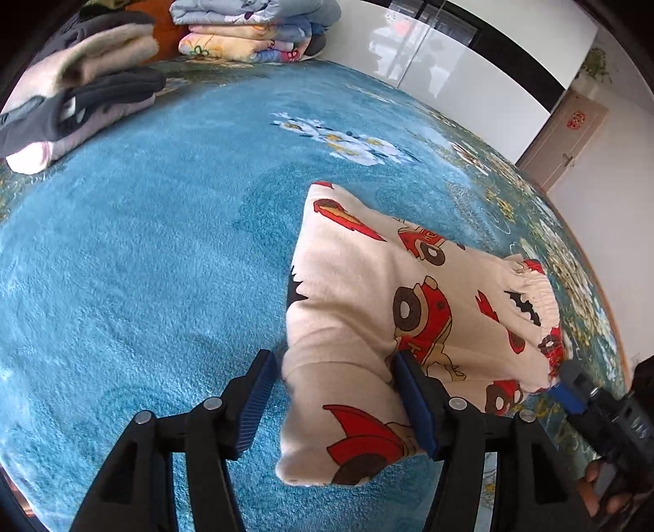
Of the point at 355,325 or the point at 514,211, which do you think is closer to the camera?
the point at 355,325

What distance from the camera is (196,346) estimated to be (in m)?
0.114

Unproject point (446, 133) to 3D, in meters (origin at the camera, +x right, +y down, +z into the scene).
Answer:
(0.385, -0.513, 0.655)

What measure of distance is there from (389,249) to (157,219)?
16.3 cm

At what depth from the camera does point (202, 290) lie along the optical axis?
0.132m

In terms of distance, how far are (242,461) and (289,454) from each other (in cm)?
3.8

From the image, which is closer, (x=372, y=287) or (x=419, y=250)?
(x=372, y=287)

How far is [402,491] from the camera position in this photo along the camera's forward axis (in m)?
0.100

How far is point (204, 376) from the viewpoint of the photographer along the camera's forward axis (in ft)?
0.351

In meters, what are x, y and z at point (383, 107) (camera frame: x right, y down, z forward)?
(0.151, -0.514, 0.570)

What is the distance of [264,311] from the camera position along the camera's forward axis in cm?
13.8

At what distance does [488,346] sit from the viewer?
0.130 metres

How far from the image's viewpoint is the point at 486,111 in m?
1.142

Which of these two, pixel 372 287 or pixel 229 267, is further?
pixel 229 267

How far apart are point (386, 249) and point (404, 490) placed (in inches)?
5.40

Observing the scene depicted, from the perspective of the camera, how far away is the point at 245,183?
0.200 m

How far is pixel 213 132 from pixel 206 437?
317mm

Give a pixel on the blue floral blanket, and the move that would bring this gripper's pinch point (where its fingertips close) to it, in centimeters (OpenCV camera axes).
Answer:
(143, 254), offset (-12.2, -5.7, -0.1)
